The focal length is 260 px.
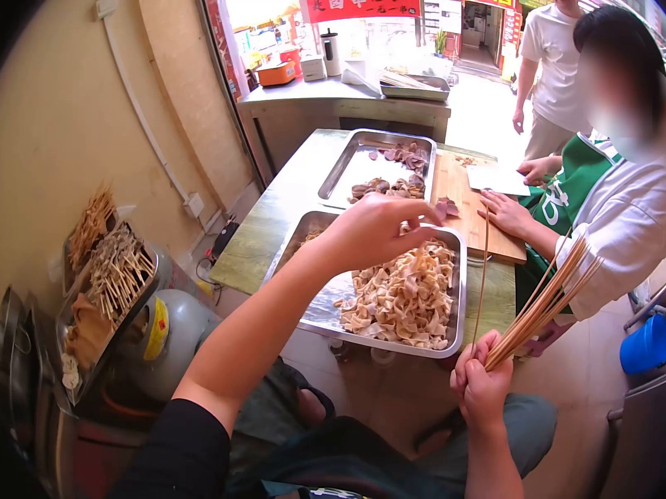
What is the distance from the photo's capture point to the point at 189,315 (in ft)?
1.680

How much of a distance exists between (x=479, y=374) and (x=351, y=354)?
2.209 ft

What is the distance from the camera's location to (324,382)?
0.858 meters

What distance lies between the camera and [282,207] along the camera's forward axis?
624 mm

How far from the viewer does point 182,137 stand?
2.864 feet

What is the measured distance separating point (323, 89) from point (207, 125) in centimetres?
53.9

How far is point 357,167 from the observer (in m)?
0.690

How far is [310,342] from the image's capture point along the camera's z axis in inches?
36.47

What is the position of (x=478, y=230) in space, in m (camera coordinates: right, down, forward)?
(0.319, -0.041, 0.498)

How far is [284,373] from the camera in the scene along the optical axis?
478 mm

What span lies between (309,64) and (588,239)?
121.5cm

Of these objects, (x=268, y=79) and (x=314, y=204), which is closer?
(x=314, y=204)

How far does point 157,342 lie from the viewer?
41.2 centimetres

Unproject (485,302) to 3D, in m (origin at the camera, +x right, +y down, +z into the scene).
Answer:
(0.284, 0.101, 0.411)

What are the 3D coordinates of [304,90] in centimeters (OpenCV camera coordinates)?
(-12.9, -66.9, 92.4)

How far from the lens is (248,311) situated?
27.0 cm

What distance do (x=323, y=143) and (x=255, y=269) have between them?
46.4 centimetres

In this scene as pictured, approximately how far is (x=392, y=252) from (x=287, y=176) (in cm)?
49.8

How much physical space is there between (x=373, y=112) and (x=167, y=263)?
908 millimetres
